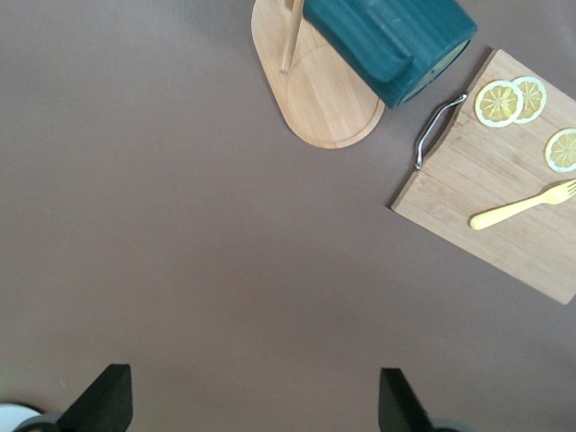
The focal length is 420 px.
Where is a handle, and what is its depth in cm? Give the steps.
Position in the image: (495, 216)
Edges: (470, 225), (540, 197)
Apparent span = √((540 - 470)² + (225 - 197)²) = 75 px
True span ≈ 10.5 cm
Depth = focal length × true span / apparent span = 420 × 10.5 / 75 = 58.8 cm
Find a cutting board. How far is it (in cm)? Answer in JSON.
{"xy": [480, 168], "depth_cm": 56.9}
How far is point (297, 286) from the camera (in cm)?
62.5
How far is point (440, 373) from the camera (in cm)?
69.4
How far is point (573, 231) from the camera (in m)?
0.611
